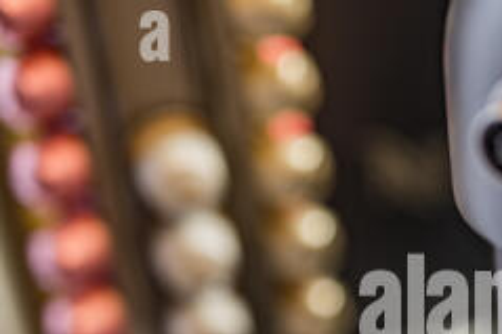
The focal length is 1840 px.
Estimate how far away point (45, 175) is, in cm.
67.7
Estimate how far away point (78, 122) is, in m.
0.673
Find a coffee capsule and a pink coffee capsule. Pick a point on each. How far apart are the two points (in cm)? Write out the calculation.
Coffee capsule: pixel (179, 164), depth ≈ 66.9 cm
Pink coffee capsule: pixel (70, 255), depth ≈ 70.0 cm
Difference across the image ≈ 5.6 cm
Depth difference = 70.0 - 66.9 = 3.1 cm
Total distance = √(difference across the image² + depth difference²) = √(5.6² + 3.1²) = 6.4 cm
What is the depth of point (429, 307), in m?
0.736
